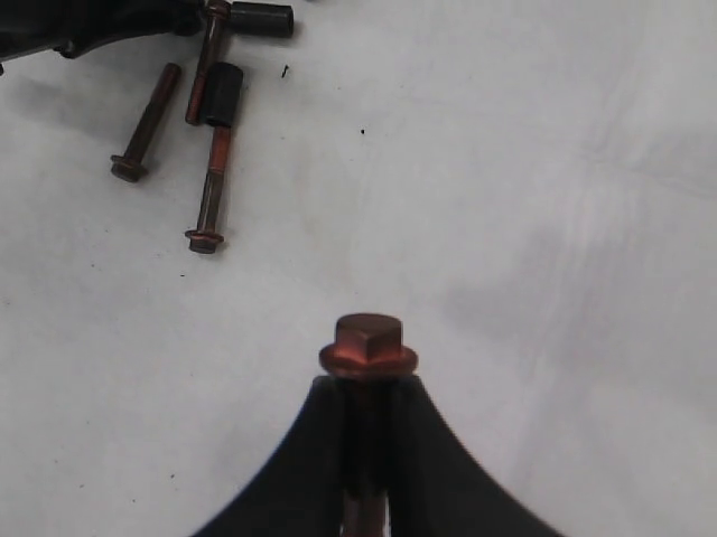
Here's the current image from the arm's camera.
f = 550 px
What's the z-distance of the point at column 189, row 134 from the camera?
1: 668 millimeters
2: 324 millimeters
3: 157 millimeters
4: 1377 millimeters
2: 324 millimeters
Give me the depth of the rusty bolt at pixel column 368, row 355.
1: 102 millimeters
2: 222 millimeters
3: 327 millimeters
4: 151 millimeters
1: 102 millimeters
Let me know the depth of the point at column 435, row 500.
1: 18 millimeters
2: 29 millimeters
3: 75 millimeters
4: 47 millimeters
3: 75 millimeters
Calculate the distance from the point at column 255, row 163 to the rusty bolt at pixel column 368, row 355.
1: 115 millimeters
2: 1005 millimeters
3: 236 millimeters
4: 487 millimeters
3: 236 millimeters
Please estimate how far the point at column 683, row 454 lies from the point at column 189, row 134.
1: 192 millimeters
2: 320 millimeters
2: 320 millimeters
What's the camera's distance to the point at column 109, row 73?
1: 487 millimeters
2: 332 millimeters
2: 332 millimeters
